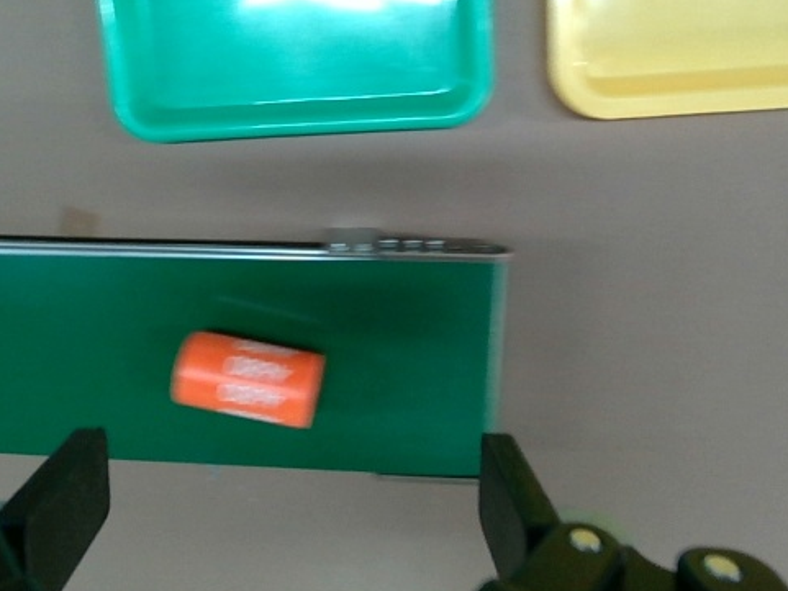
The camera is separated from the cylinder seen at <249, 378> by thirty-nine centimetres.
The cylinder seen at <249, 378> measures five centimetres across.
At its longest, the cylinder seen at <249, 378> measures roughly nine centimetres.
